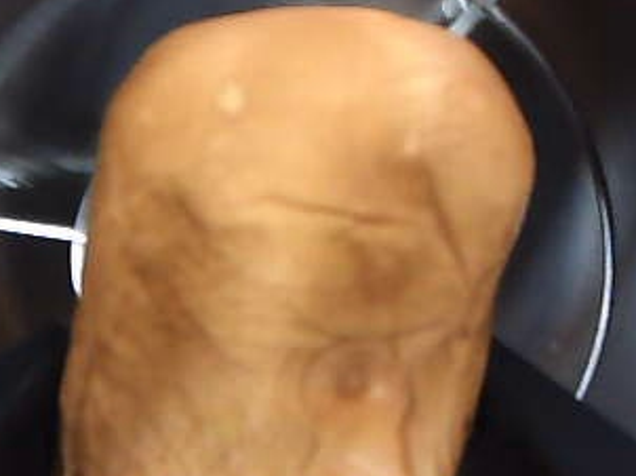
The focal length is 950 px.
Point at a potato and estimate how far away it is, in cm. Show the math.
Pixel: (289, 331)
Edge pixels: (80, 299), (487, 359)
Size in the image = √((487 - 80)² + (359 - 299)²) = 411 px
Physical size ≈ 4.1 cm
Depth = focal length · physical size / size in the image = 950 · 4.1 / 411 = 9.5 cm
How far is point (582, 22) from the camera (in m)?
0.17
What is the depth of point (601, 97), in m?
0.18
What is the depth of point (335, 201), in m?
0.09
